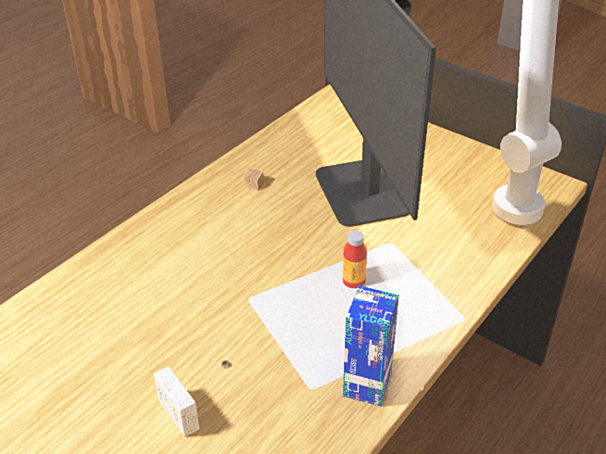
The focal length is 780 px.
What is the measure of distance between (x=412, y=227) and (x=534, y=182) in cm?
27.2

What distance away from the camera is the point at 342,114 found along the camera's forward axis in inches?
79.79

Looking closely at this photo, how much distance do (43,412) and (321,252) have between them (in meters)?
0.612

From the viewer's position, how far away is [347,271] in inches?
59.62

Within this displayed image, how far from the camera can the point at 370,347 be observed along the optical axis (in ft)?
4.054

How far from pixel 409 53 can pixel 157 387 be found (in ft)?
2.315

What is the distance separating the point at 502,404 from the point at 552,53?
102.9cm

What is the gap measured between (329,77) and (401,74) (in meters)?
0.485

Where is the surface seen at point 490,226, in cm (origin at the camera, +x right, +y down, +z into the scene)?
(40.5, -0.1, 167.7)

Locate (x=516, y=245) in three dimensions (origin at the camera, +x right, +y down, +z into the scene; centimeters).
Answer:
(44.8, 4.0, 162.8)

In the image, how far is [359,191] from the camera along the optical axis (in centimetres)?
175.9

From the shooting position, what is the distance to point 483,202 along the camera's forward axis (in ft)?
5.711

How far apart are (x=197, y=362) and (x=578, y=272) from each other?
60.45 inches

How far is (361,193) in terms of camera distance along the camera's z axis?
5.753 ft

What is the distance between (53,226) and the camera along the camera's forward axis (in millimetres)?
2692

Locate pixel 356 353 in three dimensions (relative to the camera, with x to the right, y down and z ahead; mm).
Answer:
(86, 203, 1255)

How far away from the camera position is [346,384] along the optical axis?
131.2 centimetres

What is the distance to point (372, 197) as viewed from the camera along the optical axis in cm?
174.0
